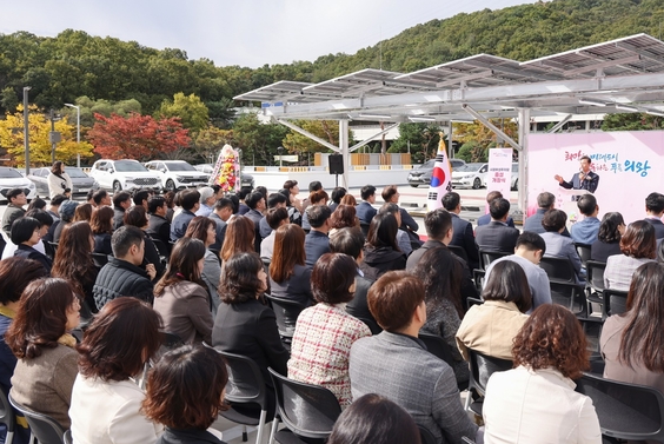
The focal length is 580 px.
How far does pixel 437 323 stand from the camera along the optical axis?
11.5ft

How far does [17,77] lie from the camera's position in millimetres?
52970

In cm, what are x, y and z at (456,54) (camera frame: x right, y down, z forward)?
(1214, -1633, 5627)

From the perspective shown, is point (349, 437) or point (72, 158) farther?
point (72, 158)

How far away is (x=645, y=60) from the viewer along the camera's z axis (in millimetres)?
9342

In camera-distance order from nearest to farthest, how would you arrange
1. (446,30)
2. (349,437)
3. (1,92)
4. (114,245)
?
(349,437) → (114,245) → (1,92) → (446,30)

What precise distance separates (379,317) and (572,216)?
948cm

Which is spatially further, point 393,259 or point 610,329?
point 393,259

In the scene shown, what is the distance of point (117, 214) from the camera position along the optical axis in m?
7.71

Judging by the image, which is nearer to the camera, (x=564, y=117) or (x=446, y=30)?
(x=564, y=117)

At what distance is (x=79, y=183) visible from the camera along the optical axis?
79.2 ft

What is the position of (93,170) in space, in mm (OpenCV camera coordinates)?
(-10788, -2359, 27100)

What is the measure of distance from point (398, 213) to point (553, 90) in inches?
192

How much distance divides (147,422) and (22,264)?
5.18 feet

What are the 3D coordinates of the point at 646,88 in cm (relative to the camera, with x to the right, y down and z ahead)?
(488, -206, 878)

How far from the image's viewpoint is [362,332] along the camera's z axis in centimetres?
289

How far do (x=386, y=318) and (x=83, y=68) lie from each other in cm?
6088

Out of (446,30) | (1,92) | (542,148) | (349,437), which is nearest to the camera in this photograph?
(349,437)

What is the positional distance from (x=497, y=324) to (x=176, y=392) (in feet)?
6.15

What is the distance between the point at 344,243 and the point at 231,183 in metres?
10.4

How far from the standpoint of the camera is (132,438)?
2.18m

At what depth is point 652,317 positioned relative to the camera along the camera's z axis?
2635 millimetres

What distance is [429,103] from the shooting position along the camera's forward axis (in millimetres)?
11536
